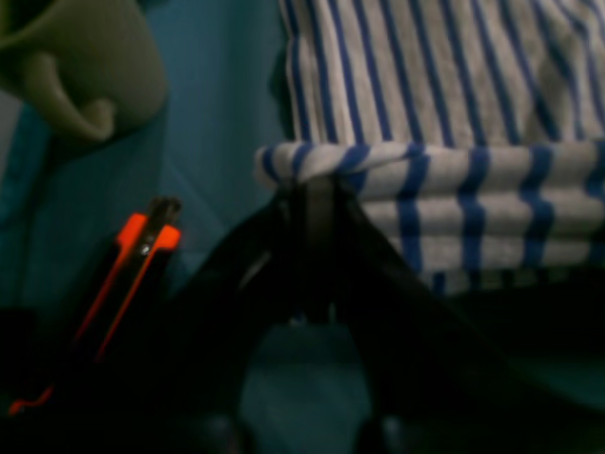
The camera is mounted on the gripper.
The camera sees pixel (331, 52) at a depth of 21.9 cm.
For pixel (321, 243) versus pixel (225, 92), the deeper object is pixel (225, 92).
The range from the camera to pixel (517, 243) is 14.9 cm.
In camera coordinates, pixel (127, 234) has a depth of 20.5 cm.
